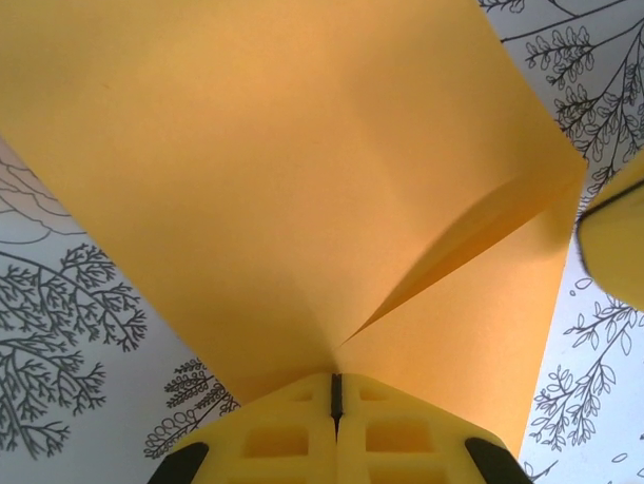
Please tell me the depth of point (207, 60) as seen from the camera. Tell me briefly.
Roughly 80mm.
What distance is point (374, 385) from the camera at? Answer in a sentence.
The camera is 83mm from point (374, 385).
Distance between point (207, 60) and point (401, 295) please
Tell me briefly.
Somewhere around 64mm.
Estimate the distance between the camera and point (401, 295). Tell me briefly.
94mm or so.
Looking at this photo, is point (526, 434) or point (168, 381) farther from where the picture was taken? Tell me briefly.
Point (526, 434).
